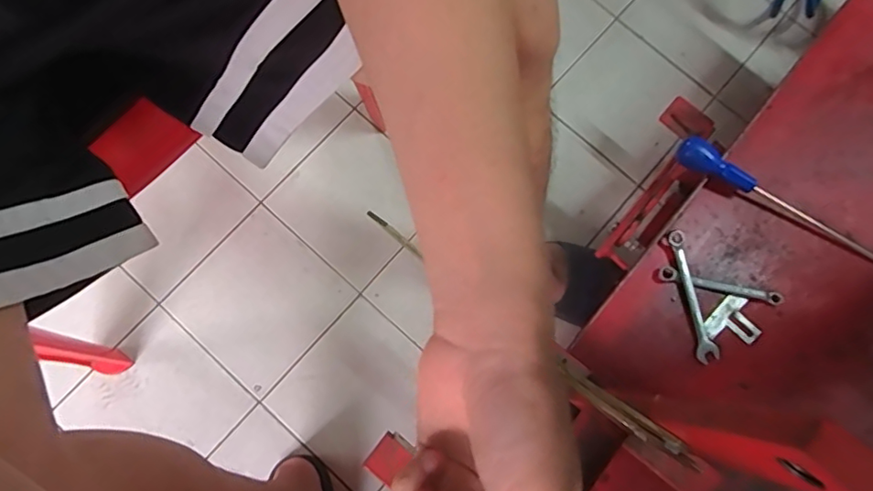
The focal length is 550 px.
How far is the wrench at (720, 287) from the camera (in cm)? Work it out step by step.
Opposite edges: (658, 272), (782, 298)
Real size across the line of sight: about 14.2 cm
Apparent size = sqrt((782 - 658)^2 + (298 - 272)^2) = 127 px
Distance from the camera = focal length * real size / apparent size = 550 * 14.2 / 127 = 61.5 cm
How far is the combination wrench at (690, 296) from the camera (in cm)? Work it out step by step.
Opposite edges: (670, 232), (709, 360)
Real size across the line of sight: about 14.8 cm
Apparent size = sqrt((709 - 670)^2 + (360 - 232)^2) = 134 px
Distance from the camera = focal length * real size / apparent size = 550 * 14.8 / 134 = 60.7 cm
